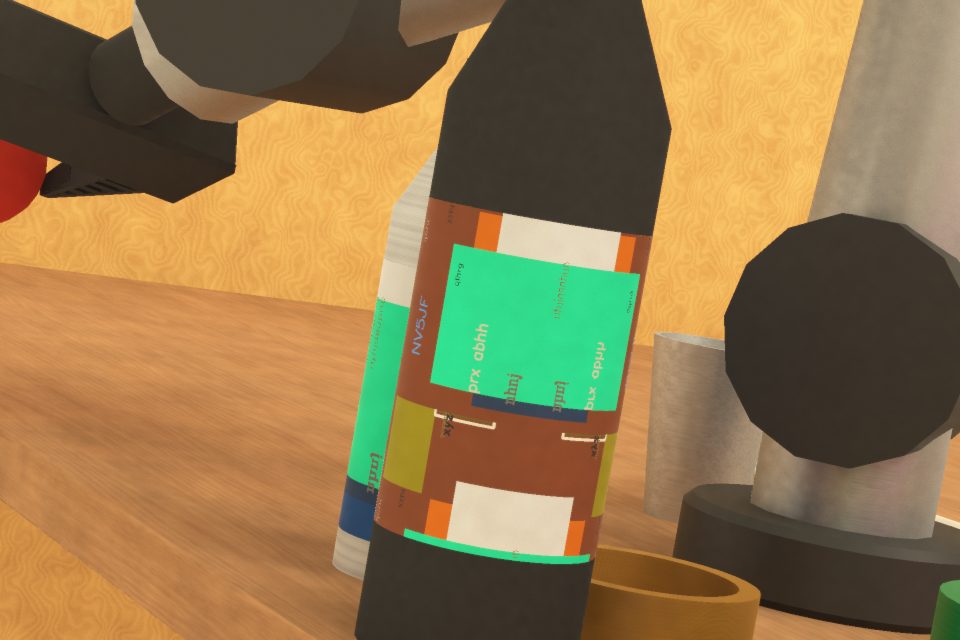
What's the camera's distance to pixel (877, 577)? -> 1.00 m
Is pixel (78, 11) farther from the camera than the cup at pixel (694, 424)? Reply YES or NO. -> YES
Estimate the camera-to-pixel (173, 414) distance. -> 1.27 m
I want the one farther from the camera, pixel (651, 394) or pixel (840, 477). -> pixel (651, 394)
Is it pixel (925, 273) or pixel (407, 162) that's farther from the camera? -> pixel (407, 162)
